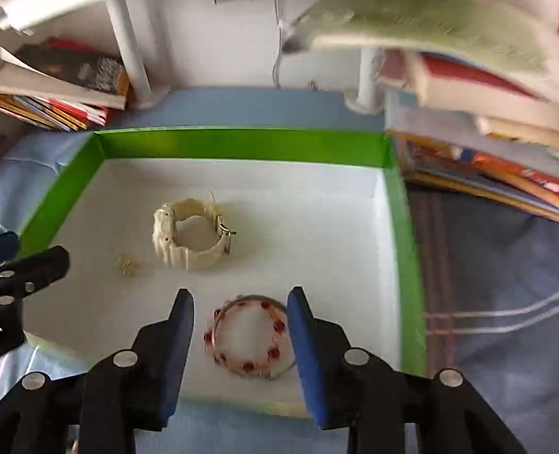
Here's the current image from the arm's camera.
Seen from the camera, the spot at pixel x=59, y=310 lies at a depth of 220 millimeters.
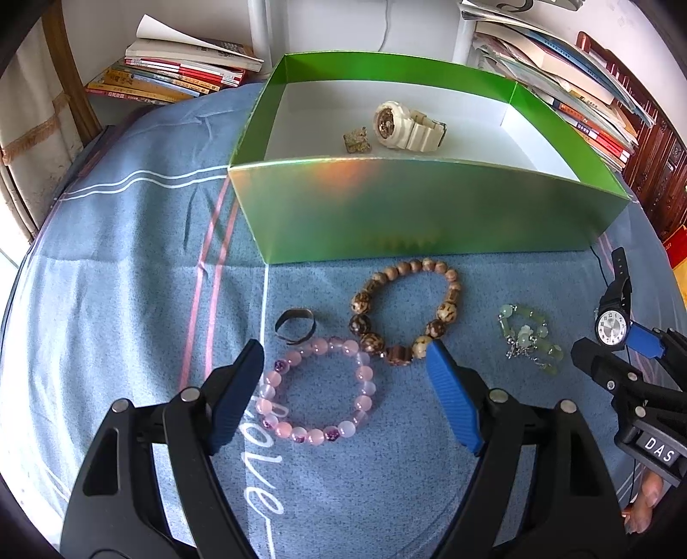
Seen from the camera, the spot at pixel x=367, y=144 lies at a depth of 208 millimeters.
